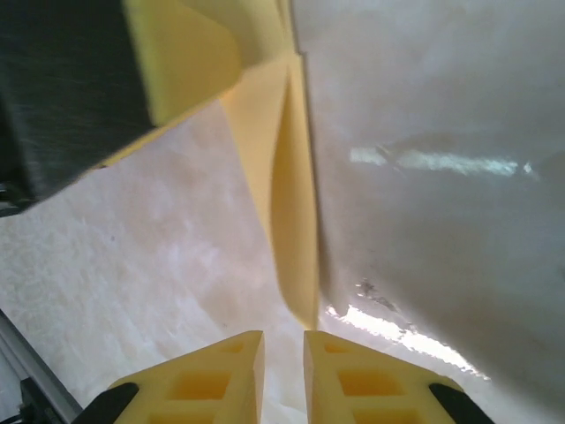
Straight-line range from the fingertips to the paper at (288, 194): 5.2 centimeters.
